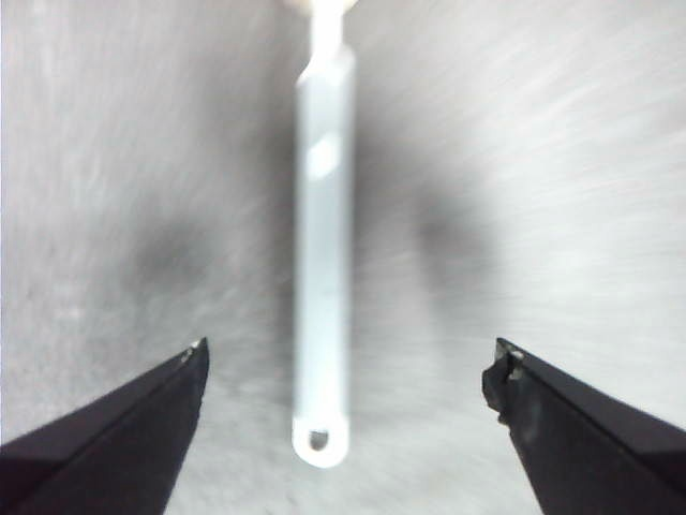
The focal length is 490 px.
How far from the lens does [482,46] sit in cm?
26.4

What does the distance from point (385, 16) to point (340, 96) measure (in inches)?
2.09

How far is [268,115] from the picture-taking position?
0.237 m

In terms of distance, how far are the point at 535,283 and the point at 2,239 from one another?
0.795 ft

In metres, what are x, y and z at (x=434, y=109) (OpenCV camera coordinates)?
(0.043, -0.077, 0.252)

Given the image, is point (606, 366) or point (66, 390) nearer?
point (66, 390)

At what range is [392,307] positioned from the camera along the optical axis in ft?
0.747

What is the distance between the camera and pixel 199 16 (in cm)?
24.1

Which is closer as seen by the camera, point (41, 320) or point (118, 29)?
point (41, 320)

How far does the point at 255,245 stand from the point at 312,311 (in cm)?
4.2

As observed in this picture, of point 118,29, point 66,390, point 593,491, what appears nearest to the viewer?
point 593,491

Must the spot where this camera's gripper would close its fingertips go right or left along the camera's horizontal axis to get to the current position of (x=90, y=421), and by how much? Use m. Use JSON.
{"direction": "left", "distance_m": 0.047}

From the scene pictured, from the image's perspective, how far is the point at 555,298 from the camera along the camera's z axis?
9.53 inches

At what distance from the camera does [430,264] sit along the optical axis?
235 mm

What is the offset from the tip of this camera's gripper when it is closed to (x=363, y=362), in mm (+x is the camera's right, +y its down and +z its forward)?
(6, 20, 88)

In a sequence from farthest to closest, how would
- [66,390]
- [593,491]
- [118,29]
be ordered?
[118,29], [66,390], [593,491]

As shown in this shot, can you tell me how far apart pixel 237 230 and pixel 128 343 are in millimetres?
67

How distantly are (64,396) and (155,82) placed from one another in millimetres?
145

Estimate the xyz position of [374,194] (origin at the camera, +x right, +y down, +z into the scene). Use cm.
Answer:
(1.1, -3.1, 23.8)

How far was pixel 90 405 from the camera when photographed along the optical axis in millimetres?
95

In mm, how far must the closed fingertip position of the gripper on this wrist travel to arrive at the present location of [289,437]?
95

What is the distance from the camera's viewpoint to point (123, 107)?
0.743 feet

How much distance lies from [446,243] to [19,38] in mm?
222

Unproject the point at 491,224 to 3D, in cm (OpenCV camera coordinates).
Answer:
(7.0, -1.7, 24.4)

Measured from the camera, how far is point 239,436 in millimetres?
206

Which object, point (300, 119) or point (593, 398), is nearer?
point (593, 398)

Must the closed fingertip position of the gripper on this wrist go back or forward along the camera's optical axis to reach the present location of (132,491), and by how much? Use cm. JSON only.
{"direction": "back", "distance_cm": 3.8}
